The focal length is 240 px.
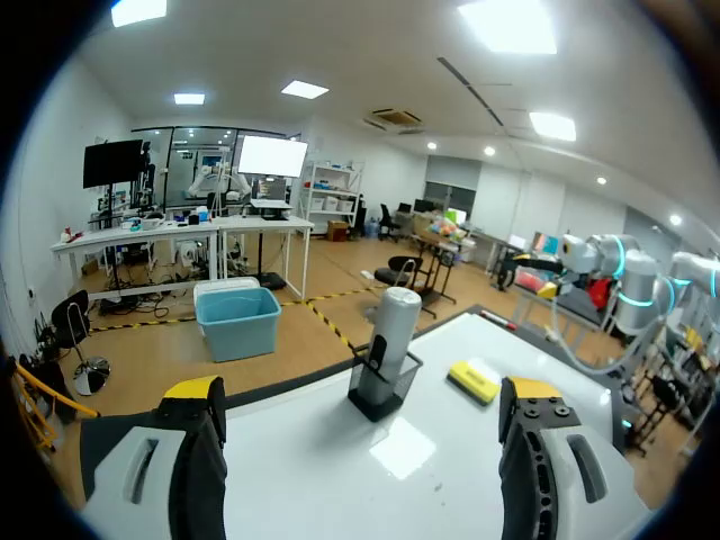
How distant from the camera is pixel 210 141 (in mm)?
3801

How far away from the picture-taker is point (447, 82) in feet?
6.260

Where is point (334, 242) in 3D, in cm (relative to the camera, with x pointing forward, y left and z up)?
(449.9, 58.9, 68.8)

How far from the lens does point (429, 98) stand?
2477 mm

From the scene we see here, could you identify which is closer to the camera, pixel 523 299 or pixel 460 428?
pixel 460 428

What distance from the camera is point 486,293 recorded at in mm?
3541

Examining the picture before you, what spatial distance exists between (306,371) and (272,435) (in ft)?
4.014

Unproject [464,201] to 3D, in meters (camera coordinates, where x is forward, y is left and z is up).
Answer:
(5.061, -2.315, 1.798)

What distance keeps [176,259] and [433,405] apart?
344.5 cm

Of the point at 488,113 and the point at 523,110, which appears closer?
the point at 523,110

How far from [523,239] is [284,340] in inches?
183.42

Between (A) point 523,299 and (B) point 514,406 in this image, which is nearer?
(B) point 514,406

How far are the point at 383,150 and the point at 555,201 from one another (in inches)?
157.64

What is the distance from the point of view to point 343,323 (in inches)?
78.79

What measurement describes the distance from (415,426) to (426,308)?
7.866 ft

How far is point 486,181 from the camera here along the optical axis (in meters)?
4.544

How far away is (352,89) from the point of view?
259.5 cm

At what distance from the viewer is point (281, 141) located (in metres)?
1.801

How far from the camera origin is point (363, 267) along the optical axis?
11.462 feet

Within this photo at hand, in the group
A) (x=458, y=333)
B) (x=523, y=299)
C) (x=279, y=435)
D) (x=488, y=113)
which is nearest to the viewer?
(x=279, y=435)

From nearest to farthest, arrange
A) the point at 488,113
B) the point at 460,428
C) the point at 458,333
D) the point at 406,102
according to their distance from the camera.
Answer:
the point at 460,428 < the point at 458,333 < the point at 488,113 < the point at 406,102

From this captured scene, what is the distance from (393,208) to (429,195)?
1.024m

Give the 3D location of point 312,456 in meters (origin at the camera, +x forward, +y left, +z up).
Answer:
(0.239, 0.069, -0.230)
